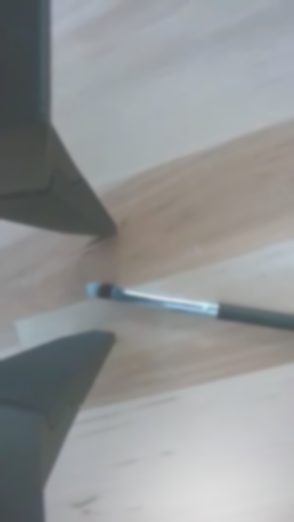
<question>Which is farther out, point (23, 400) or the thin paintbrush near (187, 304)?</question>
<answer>The thin paintbrush near (187, 304)</answer>
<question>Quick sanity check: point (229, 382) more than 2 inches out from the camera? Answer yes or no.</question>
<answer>Yes</answer>
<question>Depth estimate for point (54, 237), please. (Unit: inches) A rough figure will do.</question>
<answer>About 4 inches</answer>
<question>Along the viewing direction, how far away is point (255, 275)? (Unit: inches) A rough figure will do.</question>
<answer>About 4 inches</answer>
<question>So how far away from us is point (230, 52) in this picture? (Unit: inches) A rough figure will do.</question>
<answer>About 4 inches</answer>
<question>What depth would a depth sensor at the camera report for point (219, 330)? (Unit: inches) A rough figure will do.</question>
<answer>About 4 inches</answer>
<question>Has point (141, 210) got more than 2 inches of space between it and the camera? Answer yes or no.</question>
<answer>Yes</answer>
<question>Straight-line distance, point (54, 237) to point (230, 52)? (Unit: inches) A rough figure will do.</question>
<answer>About 4 inches</answer>
